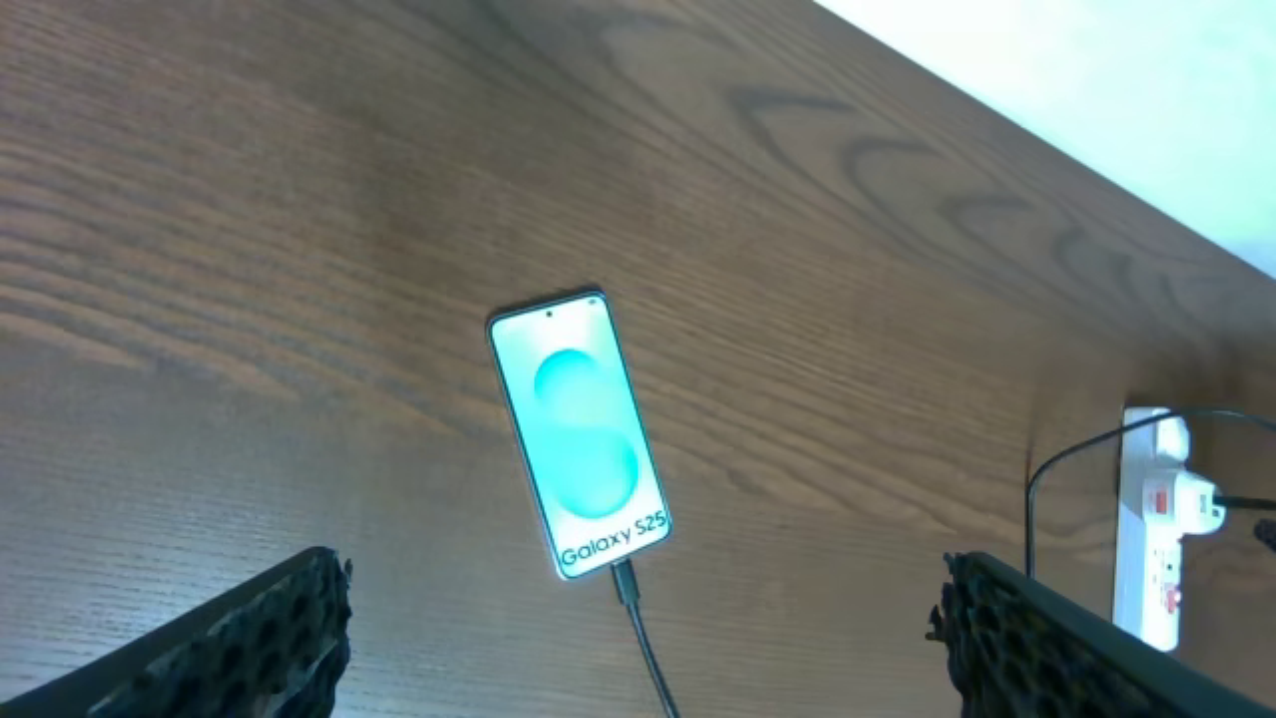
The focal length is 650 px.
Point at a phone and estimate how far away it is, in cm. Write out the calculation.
Location: (555, 342)
Edges: (542, 301), (618, 559)
Apparent span = sqrt((618 - 542)**2 + (559 - 301)**2) = 269 px
Physical span ~ 14.8 cm
Depth = focal length * physical span / apparent span = 650 * 14.8 / 269 = 35.8 cm
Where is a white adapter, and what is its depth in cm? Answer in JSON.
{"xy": [1167, 509], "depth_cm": 52.3}
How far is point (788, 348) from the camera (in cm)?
42.9
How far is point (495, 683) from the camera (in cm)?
33.3
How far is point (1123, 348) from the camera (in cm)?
59.5
